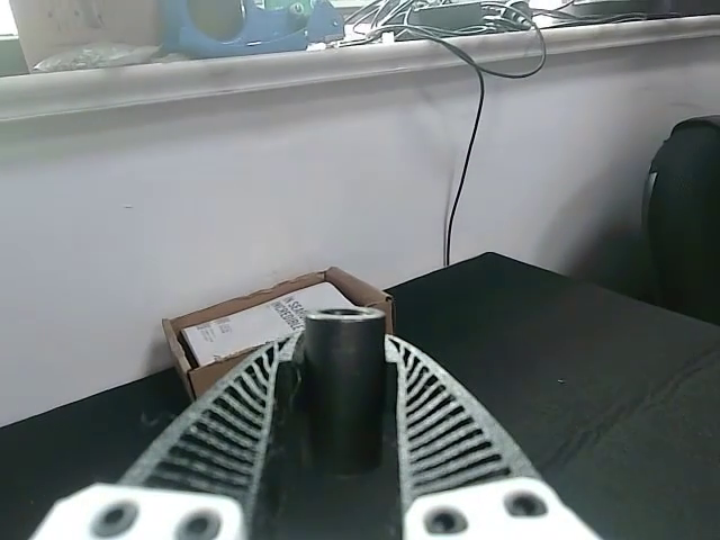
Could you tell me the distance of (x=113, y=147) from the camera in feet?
1.41

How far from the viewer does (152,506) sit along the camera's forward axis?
2.99 inches

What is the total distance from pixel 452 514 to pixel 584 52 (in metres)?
0.73

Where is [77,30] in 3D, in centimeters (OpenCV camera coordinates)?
(-22.1, -18.7, 40.9)

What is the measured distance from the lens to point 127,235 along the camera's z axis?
1.486 feet

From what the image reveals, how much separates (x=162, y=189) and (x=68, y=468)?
0.24 meters

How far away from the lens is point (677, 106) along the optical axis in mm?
799

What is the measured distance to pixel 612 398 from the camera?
38.1 centimetres

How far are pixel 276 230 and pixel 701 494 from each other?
0.40 m

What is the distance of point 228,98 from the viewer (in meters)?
0.47

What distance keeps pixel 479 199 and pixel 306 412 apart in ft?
1.84

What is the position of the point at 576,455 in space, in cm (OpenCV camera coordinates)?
(14.4, 12.3, 33.5)

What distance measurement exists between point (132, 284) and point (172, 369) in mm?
96

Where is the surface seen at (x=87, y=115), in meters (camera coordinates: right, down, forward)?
(-0.216, -0.122, 0.415)

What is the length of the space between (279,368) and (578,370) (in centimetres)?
36.7

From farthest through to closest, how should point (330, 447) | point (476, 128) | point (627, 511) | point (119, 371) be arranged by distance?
point (476, 128)
point (119, 371)
point (627, 511)
point (330, 447)

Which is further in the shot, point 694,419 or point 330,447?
point 694,419

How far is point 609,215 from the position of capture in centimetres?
78.3

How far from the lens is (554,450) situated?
34.2 cm

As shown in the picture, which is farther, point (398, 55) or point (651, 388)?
point (398, 55)

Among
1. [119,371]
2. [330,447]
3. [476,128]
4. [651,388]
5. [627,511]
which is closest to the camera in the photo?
[330,447]

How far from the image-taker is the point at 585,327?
0.48 m
